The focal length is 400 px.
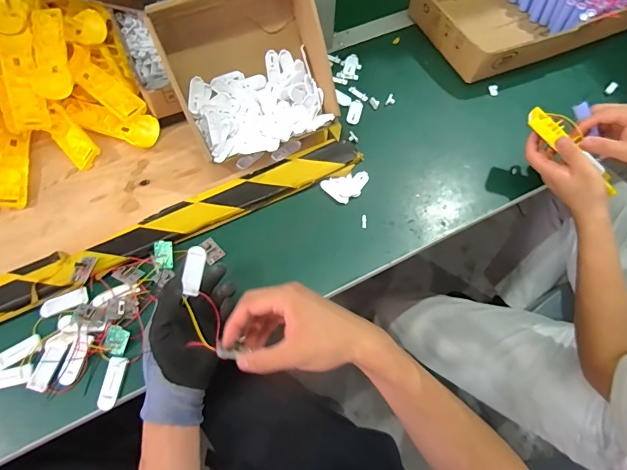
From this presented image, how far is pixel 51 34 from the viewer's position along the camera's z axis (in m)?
0.596

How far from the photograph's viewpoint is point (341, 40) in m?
0.727

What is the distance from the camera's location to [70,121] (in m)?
0.588

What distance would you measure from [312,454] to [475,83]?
0.651 m

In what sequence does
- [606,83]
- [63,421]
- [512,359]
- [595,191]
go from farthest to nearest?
[606,83] → [512,359] → [595,191] → [63,421]

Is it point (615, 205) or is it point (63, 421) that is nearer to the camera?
point (63, 421)

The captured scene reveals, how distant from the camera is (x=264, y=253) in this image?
54.6cm

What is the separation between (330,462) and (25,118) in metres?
0.633

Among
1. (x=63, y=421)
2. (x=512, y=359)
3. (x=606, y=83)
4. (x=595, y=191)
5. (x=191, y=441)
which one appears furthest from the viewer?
(x=606, y=83)

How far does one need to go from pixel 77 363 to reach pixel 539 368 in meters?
0.661

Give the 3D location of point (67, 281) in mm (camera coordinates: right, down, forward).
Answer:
(-312, 59, 504)

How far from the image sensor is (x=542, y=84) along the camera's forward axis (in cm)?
70.7

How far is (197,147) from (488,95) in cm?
49.8

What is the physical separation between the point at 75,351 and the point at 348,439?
372 mm

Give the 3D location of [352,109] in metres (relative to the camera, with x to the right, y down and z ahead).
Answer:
(0.065, -0.209, 0.661)

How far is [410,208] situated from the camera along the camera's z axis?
0.593 m

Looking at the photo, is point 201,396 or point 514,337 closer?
point 201,396

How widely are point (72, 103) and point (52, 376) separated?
0.395 m

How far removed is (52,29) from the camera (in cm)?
60.1

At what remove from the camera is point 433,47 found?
0.738 meters

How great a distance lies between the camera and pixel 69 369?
465 mm

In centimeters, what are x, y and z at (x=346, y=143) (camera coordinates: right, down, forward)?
(5.1, -14.3, 61.8)
